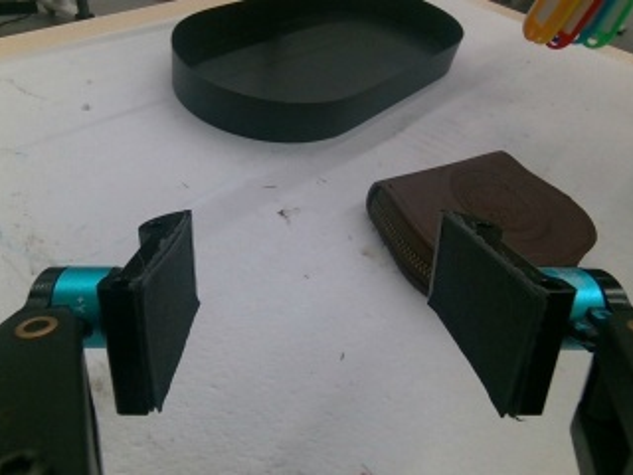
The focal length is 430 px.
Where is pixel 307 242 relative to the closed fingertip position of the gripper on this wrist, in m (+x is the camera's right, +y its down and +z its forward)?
(-0.004, -0.005, 0.115)

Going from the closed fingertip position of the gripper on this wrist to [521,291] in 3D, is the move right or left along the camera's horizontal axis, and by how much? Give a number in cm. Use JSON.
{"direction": "right", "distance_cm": 3.7}

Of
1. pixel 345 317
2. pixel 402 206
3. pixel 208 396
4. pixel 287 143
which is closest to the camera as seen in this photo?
pixel 208 396

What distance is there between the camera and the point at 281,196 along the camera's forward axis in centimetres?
24.9

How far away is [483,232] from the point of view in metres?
0.095

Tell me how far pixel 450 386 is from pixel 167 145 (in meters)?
0.206

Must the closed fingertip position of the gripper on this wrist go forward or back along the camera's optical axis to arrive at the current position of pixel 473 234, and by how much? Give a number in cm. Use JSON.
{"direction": "back", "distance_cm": 2.0}

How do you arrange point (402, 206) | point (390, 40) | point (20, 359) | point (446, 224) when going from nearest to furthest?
point (20, 359)
point (446, 224)
point (402, 206)
point (390, 40)

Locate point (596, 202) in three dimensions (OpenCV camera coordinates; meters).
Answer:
(0.189, -0.023, 0.308)

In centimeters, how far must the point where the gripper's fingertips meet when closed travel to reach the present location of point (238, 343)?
8.3

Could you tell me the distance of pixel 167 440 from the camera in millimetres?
149

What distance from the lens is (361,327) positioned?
0.654 feet

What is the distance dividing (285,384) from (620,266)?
0.215 m

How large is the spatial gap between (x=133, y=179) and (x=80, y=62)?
146mm

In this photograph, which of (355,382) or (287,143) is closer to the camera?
(355,382)

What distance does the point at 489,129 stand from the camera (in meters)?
0.350

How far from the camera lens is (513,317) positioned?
80 millimetres

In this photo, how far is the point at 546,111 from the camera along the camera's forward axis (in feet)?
1.284

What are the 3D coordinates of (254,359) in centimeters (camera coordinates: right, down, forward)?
(-2.6, 5.1, 17.8)

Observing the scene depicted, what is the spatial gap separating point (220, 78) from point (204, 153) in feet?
0.315

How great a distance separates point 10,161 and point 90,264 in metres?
0.093

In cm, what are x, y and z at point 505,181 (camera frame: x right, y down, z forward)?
(10.7, -3.2, 25.5)

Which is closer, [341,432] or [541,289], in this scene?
[541,289]

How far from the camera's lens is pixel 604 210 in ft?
0.991

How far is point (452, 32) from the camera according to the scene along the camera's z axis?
0.421 meters

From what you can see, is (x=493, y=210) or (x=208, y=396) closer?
(x=208, y=396)

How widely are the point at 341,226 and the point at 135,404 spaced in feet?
0.578
